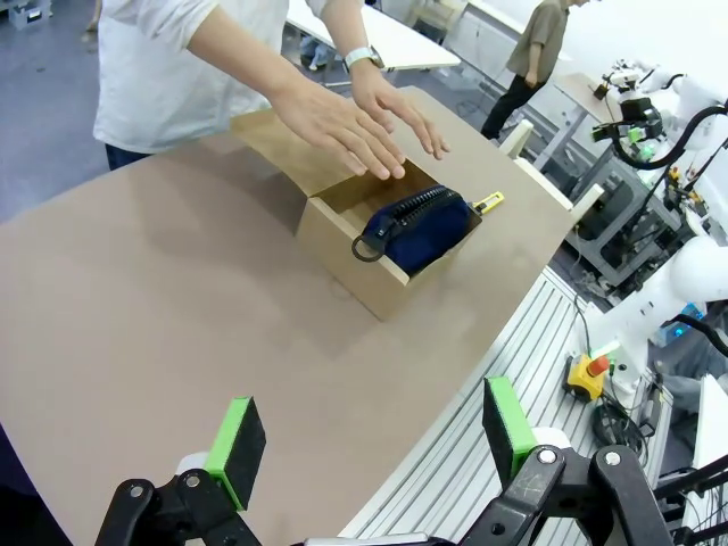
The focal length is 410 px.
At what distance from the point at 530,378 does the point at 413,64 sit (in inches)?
40.75

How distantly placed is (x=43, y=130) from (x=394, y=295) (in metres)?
2.052

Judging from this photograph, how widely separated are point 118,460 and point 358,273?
38.4cm

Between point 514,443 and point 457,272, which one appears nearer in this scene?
point 514,443

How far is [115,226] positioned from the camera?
50.6cm

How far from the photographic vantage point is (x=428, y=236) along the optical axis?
0.612 metres

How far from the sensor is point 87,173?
1469 mm

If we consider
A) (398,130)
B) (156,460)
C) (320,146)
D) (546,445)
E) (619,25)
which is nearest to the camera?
(546,445)

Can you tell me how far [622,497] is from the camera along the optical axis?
7.0 cm

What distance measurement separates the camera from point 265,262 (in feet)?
1.861

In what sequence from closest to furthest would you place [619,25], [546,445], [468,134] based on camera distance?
[546,445], [468,134], [619,25]

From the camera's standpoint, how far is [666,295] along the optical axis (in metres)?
0.708

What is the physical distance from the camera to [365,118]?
0.487m

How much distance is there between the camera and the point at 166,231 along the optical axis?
53.4 centimetres

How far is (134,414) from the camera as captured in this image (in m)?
0.382

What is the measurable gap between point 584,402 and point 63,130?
92.29 inches

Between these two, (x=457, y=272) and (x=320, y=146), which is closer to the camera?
(x=320, y=146)

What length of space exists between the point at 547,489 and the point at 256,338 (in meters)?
0.452

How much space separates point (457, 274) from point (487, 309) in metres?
0.079

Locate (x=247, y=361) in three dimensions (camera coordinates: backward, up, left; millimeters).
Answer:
(-473, -98, 140)

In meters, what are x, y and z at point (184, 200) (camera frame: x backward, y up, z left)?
(-0.577, 0.119, 0.273)

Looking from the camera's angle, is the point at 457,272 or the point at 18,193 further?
the point at 18,193

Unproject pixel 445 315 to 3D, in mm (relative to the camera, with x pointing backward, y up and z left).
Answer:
(-629, -56, -125)
